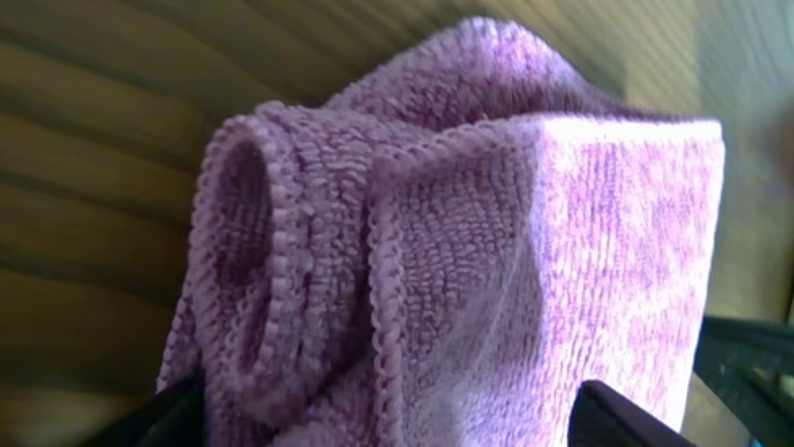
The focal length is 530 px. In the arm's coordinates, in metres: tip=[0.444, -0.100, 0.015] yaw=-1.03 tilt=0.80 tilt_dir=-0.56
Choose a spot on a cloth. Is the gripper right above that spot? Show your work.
Cloth: at (452, 224)
Going straight down, the gripper lands at: (381, 405)
Error right in the picture ≈ 0.014 m
Error up in the picture ≈ 0.033 m
Picture right, in the arm's axes = (cos(yaw), sin(yaw)) = (cos(-1.03), sin(-1.03)) = (0.515, -0.857)
Picture up, in the arm's axes = (-sin(yaw), cos(yaw)) = (0.857, 0.515)
Move = error right * picture right + error up * picture up = 0.014 * (0.515, -0.857) + 0.033 * (0.857, 0.515) = (0.035, 0.005) m
Target = tip + move = (0.444, -0.100) + (0.035, 0.005) = (0.479, -0.095) m
Distance to move = sqrt(0.035^2 + 0.005^2) = 0.035 m
Lined up (within 0.02 m)? 0.035 >= 0.02, so no
